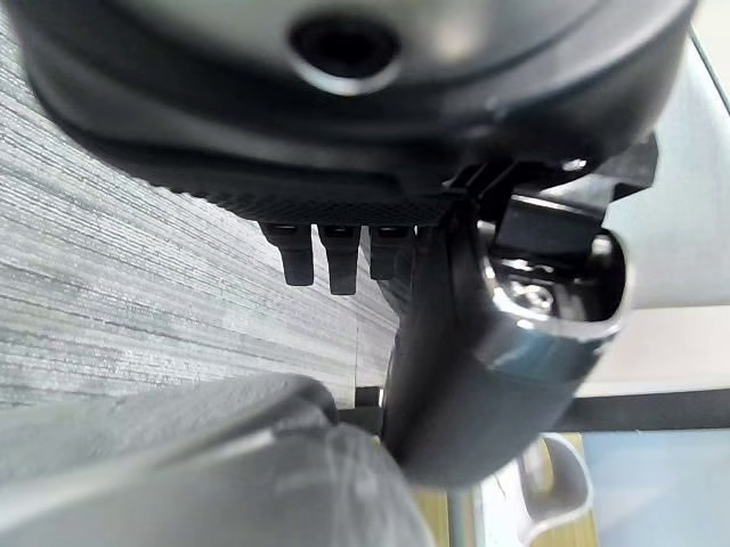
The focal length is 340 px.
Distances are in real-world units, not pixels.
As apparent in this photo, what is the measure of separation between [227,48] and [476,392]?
0.067 m

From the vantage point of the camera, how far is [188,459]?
0.441 feet

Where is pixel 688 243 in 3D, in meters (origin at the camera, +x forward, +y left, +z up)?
(0.519, -0.463, 0.065)

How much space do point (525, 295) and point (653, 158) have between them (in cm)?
3.5

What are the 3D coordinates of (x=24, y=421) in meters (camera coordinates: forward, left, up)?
(0.227, 0.239, -0.090)

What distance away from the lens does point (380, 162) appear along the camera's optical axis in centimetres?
5.8

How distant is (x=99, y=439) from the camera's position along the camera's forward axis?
0.162m

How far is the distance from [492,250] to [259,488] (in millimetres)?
117

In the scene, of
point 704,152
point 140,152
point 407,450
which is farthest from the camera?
point 704,152

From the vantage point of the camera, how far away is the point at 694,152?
435mm

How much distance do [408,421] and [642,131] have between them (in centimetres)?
7.2

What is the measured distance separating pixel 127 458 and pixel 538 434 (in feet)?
0.522

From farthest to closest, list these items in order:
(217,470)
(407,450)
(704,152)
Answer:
1. (704,152)
2. (217,470)
3. (407,450)

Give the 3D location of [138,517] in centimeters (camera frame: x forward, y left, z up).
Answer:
(12.9, 9.1, -8.7)

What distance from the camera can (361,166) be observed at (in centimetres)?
5.9

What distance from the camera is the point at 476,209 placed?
65 millimetres

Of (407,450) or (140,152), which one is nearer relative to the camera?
(140,152)

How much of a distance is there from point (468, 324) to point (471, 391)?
14 millimetres

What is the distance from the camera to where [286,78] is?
0.156 feet

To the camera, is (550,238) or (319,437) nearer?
(550,238)

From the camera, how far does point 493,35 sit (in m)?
0.044

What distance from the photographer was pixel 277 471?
0.419 feet
